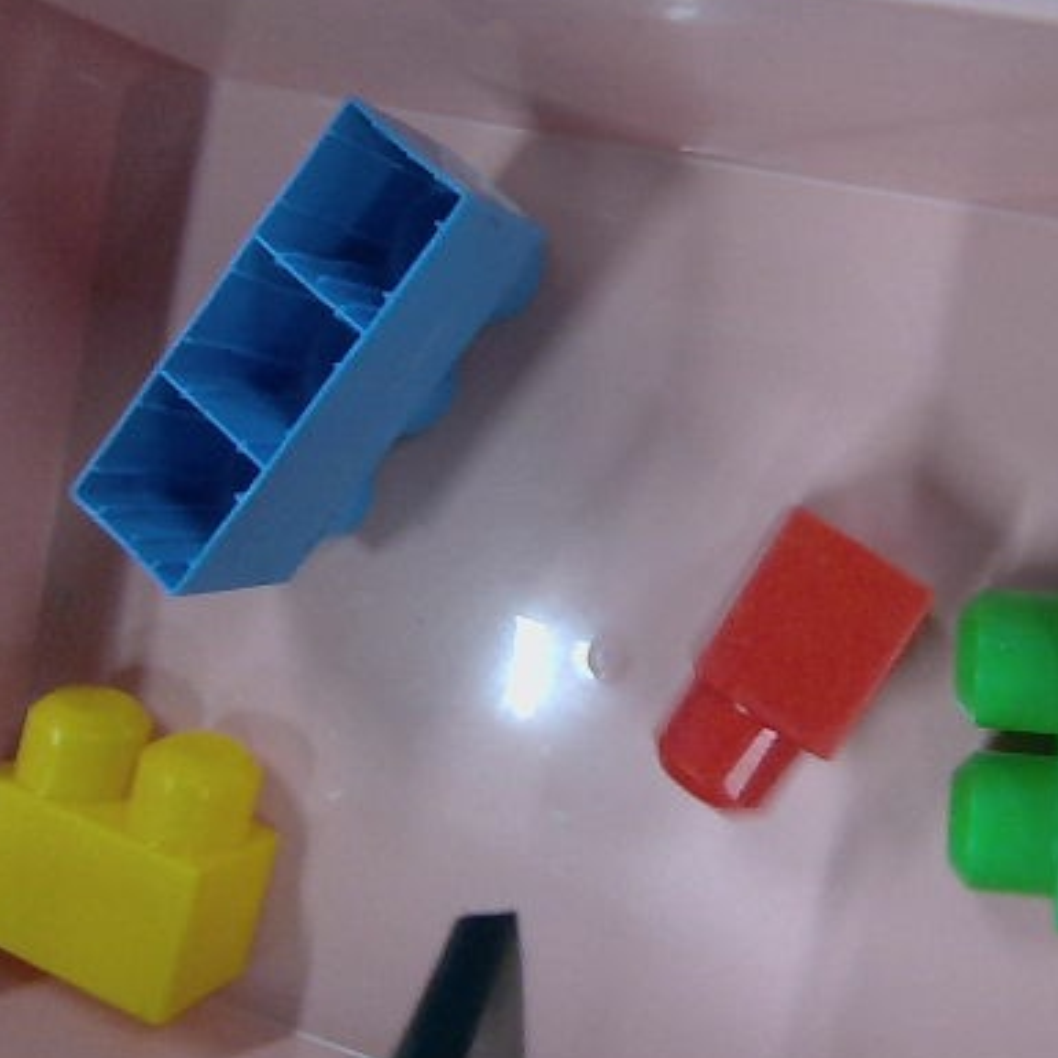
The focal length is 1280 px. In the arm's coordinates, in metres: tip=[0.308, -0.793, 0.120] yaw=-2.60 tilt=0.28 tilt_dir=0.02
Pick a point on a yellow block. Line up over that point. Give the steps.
Yellow block: at (114, 861)
Going straight down, the gripper lands at: (911, 786)
Offset right in the picture ≈ -0.172 m
Offset up in the picture ≈ -0.014 m
Picture right, in the arm's axes = (cos(yaw), sin(yaw)) = (cos(-2.60), sin(-2.60)) = (-0.857, -0.516)
Picture up, in the arm's axes = (-sin(yaw), cos(yaw)) = (0.516, -0.857)
Move = offset right × picture right + offset up × picture up = -0.172 × (-0.857, -0.516) + (-0.014) × (0.516, -0.857) = (0.140, 0.101) m
Target = tip + move = (0.308, -0.793) + (0.140, 0.101) = (0.448, -0.692) m
Distance to move = √(0.140² + 0.101²) = 0.173 m
Lined up before the move (within 0.02 m)? 0.173 ≥ 0.02, so no
